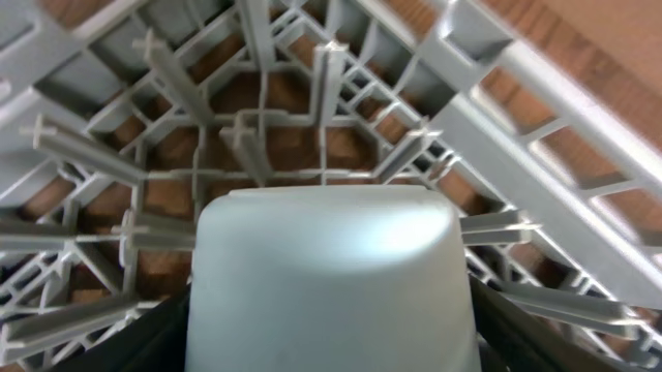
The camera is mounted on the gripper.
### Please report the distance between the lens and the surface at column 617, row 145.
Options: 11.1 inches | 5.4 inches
5.4 inches

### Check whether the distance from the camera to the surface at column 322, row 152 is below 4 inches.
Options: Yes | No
No

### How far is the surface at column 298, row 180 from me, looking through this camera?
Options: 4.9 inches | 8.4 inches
8.4 inches

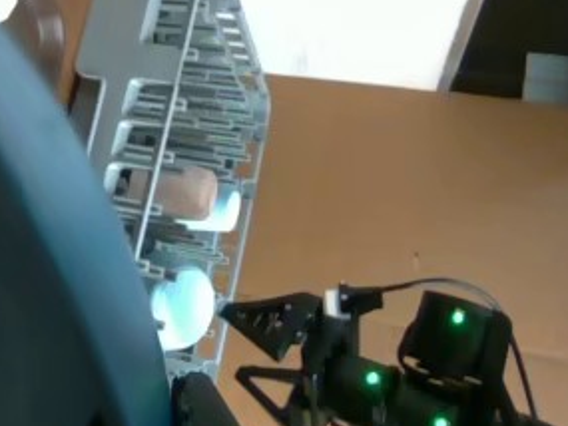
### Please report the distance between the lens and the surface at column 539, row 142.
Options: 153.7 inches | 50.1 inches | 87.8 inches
50.1 inches

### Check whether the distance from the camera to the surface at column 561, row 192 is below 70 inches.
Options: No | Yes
Yes

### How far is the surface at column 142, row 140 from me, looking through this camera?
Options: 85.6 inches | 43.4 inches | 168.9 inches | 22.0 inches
22.0 inches

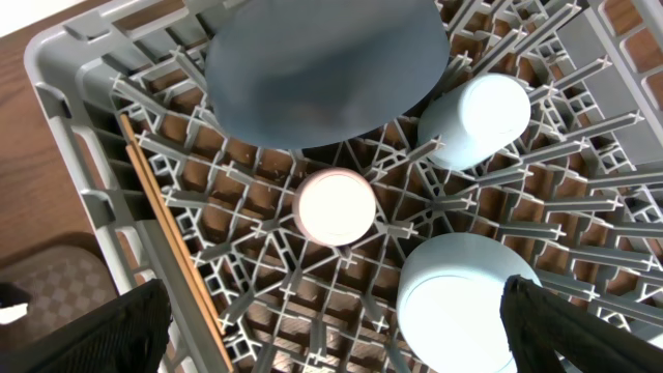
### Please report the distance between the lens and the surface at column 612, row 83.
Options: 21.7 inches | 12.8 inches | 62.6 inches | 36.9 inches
12.8 inches

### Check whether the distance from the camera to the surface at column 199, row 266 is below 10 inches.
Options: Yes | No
No

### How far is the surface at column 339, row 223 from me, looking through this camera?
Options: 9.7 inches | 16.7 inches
9.7 inches

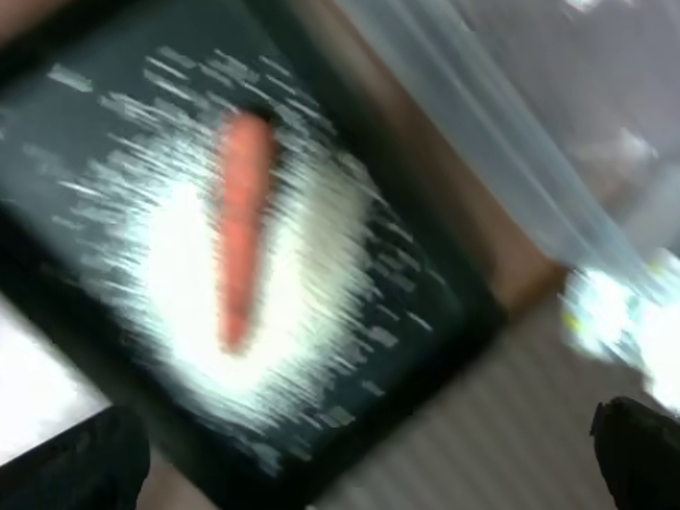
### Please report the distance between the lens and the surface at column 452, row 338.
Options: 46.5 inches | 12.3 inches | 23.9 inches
12.3 inches

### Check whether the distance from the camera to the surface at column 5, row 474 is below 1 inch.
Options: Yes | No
No

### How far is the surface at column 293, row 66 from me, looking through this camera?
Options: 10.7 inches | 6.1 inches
10.7 inches

